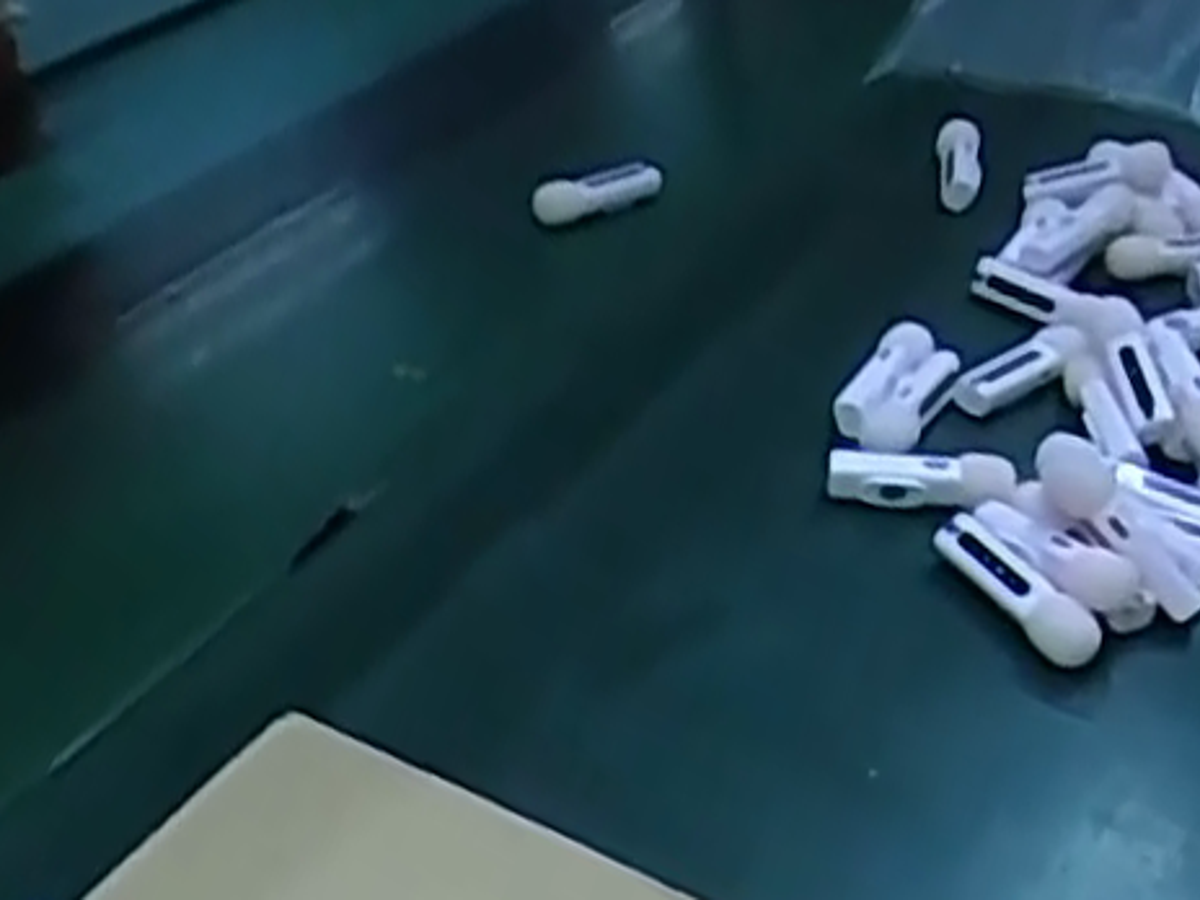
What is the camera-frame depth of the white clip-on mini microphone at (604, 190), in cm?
76.2
